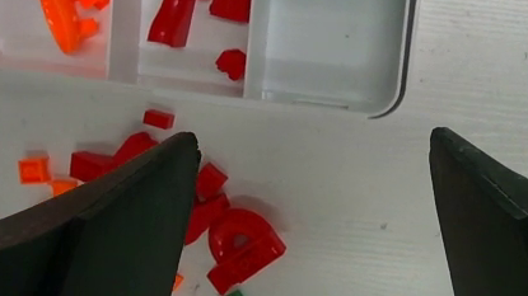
How much more forward travel do the fingers need to be level with the orange lego located at (69, 28)?
Answer: roughly 13.2 centimetres
What lateral offset separates the orange lego located at (69, 28) from the gripper's fingertips?
Answer: 15.0 centimetres left
